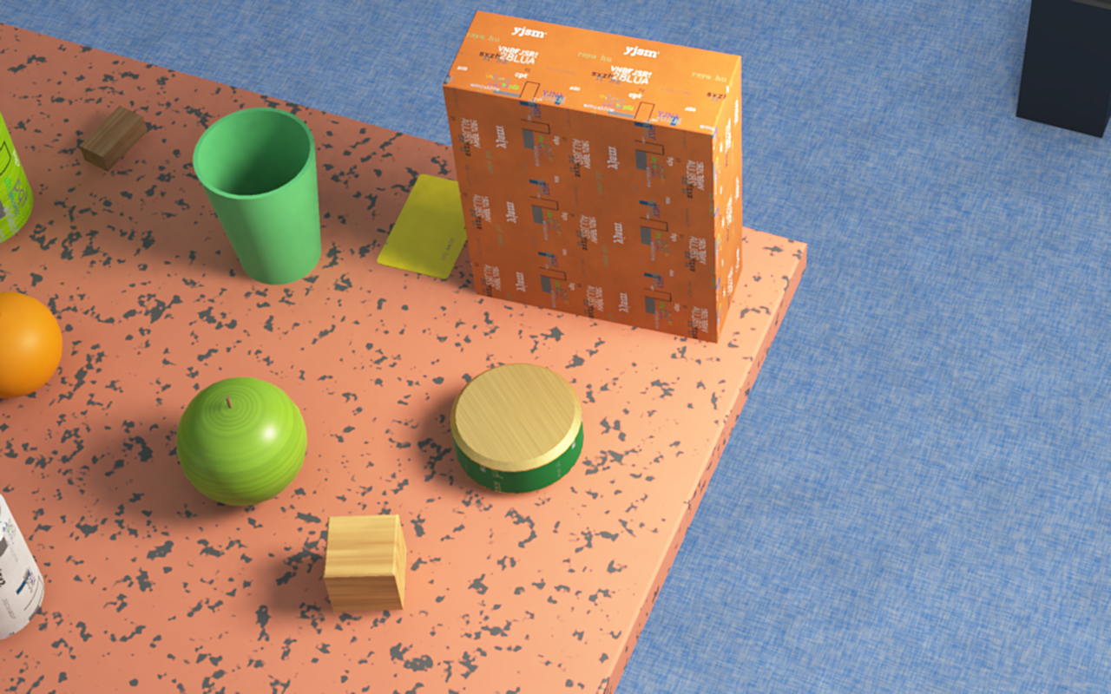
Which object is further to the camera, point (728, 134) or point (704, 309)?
point (704, 309)

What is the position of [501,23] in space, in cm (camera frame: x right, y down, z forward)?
(-3.4, -20.3, 140.6)

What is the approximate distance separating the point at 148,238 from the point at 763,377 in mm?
1177

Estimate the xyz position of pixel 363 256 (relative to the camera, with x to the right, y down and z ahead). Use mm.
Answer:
(-135, -64, 1574)

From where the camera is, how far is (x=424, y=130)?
114.79 inches

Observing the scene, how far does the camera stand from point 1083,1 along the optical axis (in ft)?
8.717

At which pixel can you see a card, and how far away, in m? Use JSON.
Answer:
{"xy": [427, 230], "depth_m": 1.583}

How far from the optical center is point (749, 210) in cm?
279.6

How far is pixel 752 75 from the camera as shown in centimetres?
293.2

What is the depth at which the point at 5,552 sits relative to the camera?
135.3 cm

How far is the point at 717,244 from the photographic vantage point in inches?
56.26

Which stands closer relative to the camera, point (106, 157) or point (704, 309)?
point (704, 309)

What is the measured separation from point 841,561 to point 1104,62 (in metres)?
0.718

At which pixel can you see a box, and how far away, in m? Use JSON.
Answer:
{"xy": [599, 173], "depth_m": 1.400}

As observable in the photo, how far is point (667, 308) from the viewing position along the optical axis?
1491mm

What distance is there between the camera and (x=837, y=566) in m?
2.480

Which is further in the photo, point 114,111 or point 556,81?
point 114,111

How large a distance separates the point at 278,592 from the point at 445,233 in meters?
0.303

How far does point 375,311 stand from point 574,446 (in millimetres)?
195
